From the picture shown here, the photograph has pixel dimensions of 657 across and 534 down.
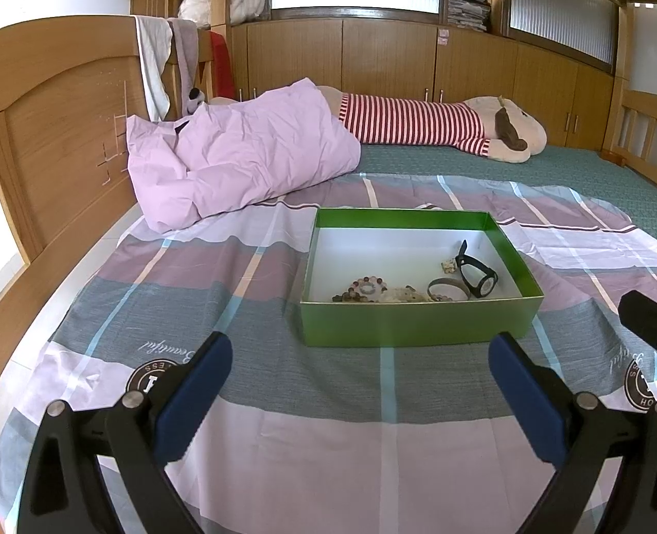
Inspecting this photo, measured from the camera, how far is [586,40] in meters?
0.846

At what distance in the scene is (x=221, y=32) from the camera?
2.984 feet

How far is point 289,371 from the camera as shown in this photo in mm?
327

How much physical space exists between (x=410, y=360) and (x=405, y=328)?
40 mm

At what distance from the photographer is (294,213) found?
61.1 centimetres

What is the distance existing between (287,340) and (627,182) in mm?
1402

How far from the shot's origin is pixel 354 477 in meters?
0.231

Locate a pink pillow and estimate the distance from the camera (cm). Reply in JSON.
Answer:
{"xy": [235, 154], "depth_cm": 60.7}

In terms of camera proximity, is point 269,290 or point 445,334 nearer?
point 445,334

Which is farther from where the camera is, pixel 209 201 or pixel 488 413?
pixel 209 201

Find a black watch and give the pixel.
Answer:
[477, 274]

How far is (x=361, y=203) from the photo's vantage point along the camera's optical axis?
0.646m

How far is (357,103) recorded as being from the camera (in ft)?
3.188

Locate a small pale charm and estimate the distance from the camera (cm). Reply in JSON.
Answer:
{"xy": [447, 267], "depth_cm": 44.8}

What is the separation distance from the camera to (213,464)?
23.5 centimetres

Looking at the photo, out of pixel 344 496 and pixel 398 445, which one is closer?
pixel 344 496

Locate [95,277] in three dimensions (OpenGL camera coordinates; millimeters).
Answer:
(-414, -27, -449)

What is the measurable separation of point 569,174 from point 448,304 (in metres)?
0.954

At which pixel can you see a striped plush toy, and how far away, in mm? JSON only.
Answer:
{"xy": [425, 123], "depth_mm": 963}

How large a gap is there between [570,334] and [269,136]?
2.199ft

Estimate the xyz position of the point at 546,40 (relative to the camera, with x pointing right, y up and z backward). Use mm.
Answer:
(978, 1028, -904)
